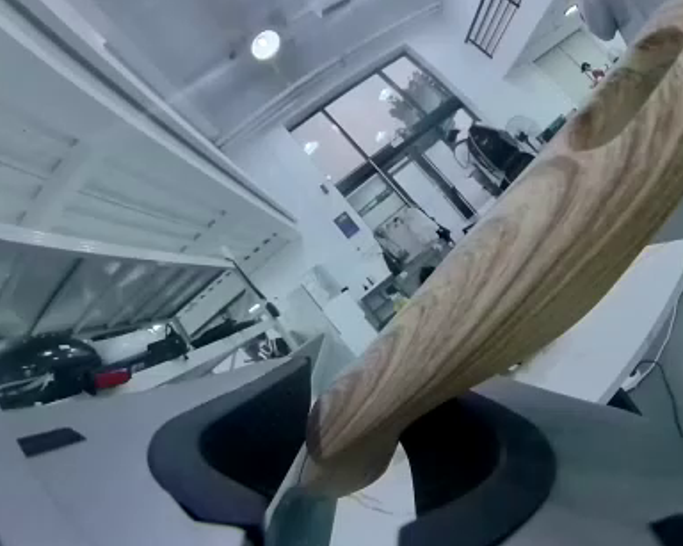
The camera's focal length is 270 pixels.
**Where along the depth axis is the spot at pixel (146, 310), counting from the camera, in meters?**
Maybe 1.330 meters.

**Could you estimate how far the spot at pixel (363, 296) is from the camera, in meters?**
I'd estimate 4.542 meters.

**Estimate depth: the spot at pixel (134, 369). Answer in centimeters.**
I'd say 69.8 centimeters.

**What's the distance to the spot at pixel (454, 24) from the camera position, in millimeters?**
The camera is 4391 millimeters from the spot at pixel (454, 24).

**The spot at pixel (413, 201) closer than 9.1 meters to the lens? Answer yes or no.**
yes

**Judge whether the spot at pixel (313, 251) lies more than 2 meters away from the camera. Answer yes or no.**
yes

